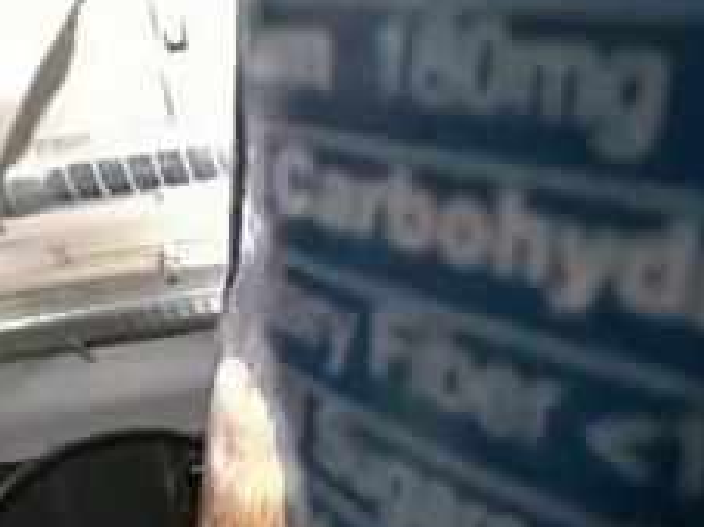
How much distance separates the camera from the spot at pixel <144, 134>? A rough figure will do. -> Its depth is about 378 centimetres.
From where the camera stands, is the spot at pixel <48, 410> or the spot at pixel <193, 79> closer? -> Should be the spot at pixel <193, 79>.
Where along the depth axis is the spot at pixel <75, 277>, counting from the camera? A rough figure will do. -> Approximately 404 centimetres.
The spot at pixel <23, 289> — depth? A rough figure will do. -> I'd estimate 401 centimetres.
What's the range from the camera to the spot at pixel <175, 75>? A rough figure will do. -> It's about 366 centimetres away.
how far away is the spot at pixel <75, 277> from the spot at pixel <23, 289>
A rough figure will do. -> I'd say 22 centimetres.
